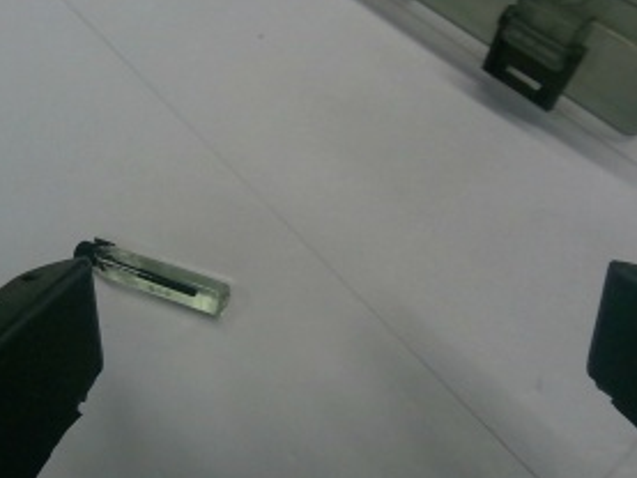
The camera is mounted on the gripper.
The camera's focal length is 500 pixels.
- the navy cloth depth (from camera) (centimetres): not in view
